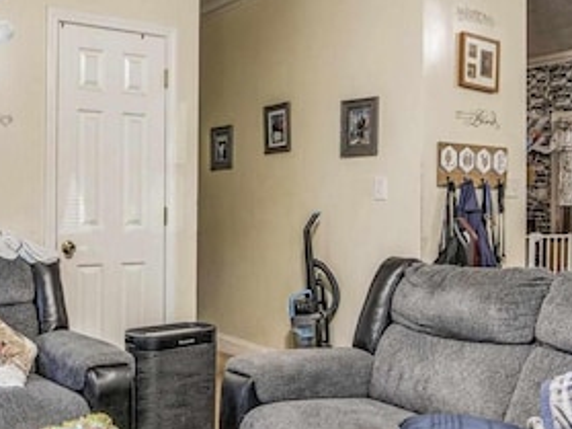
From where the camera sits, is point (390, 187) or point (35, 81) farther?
point (390, 187)

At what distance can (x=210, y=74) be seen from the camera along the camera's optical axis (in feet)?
18.2

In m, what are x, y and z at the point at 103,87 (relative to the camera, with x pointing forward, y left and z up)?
(3.61, 0.96, 0.67)

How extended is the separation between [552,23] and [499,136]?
2.50m

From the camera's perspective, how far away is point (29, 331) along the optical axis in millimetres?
2904

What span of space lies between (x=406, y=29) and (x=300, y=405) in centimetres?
238

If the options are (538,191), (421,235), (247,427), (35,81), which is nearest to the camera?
(247,427)

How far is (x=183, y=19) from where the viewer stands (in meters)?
3.94

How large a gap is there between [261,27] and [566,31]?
3.08 metres

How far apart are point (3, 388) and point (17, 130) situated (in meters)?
1.41

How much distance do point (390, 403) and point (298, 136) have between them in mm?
2431

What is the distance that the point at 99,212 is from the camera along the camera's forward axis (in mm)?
3597

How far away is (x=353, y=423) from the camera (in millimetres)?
2247

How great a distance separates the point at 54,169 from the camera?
3.43 metres

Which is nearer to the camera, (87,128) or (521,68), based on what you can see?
(87,128)

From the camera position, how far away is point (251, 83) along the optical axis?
512 cm

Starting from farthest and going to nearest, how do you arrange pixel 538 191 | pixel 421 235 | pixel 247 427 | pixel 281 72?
1. pixel 538 191
2. pixel 281 72
3. pixel 421 235
4. pixel 247 427

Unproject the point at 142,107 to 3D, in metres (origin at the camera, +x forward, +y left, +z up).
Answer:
(3.76, 0.78, 0.58)

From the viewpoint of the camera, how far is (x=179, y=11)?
3921 mm

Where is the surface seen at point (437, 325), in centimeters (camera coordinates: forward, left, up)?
(261, -52, -39)

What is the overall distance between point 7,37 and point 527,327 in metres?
2.58

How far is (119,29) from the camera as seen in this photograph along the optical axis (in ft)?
12.0
